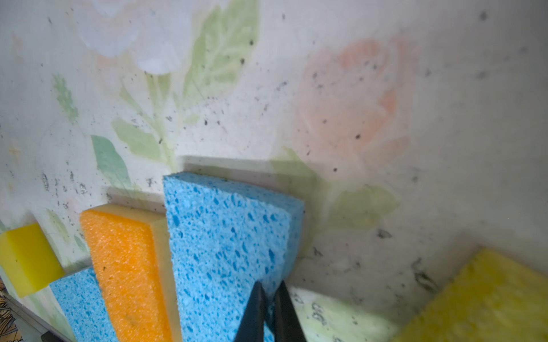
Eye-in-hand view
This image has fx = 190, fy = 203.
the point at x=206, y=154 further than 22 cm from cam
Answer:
No
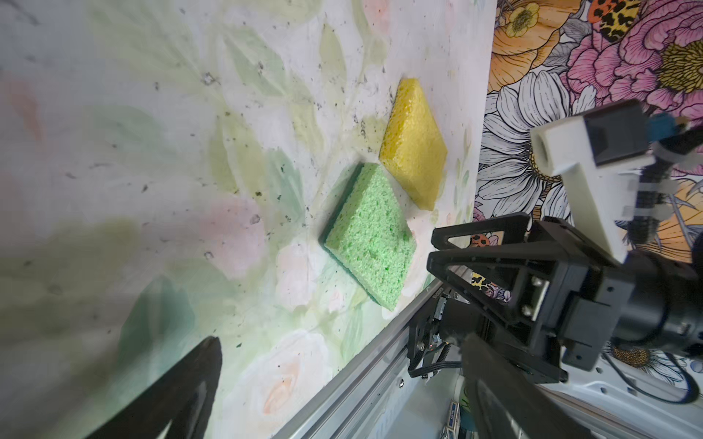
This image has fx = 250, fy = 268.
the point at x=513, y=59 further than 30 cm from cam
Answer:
Yes
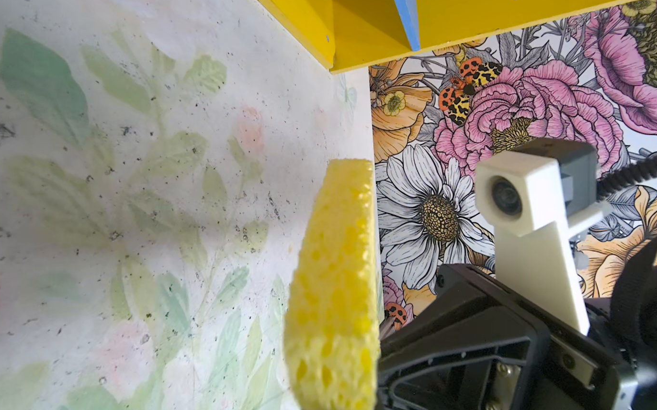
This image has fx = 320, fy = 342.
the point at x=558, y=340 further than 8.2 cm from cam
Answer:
Yes
